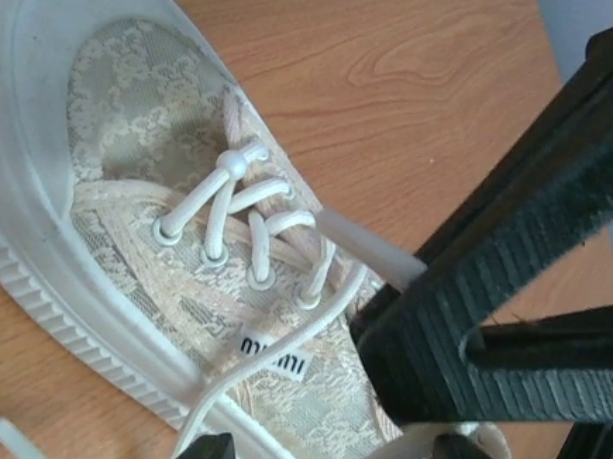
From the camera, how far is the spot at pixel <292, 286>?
6.9in
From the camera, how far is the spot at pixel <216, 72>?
7.5in
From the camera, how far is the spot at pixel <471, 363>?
3.1in
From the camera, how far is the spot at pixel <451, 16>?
16.1in
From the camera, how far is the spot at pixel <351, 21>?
12.8in
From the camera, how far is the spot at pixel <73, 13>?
6.2in
